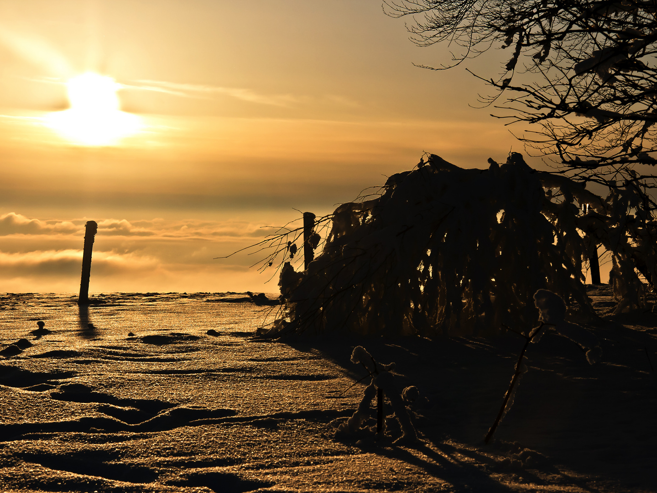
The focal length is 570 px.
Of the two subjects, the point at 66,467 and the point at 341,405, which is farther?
the point at 341,405

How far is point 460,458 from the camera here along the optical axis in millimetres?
3099

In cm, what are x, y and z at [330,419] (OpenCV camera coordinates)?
(1, 118, 384)

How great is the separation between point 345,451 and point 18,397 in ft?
8.47

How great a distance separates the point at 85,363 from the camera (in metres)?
5.40

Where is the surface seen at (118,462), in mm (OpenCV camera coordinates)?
(-1129, 1163, 3030)

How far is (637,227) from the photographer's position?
7.34 meters

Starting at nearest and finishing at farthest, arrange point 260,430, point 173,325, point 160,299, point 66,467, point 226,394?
point 66,467 → point 260,430 → point 226,394 → point 173,325 → point 160,299

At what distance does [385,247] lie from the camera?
20.8 ft

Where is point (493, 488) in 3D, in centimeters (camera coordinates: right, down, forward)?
(78, 115, 270)

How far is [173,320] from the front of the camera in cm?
880

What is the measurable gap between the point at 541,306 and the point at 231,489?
1.79 metres

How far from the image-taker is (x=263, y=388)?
4.60m

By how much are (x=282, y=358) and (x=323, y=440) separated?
93.7 inches

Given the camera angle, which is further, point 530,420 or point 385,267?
point 385,267

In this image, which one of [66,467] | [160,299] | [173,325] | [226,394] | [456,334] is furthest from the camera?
[160,299]

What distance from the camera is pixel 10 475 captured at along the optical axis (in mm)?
2852

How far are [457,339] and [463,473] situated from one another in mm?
3706

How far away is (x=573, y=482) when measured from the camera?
2767 mm

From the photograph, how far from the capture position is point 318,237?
302 inches

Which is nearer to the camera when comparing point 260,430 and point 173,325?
point 260,430

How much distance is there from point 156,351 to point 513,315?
3956mm

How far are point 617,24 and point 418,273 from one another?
3293mm
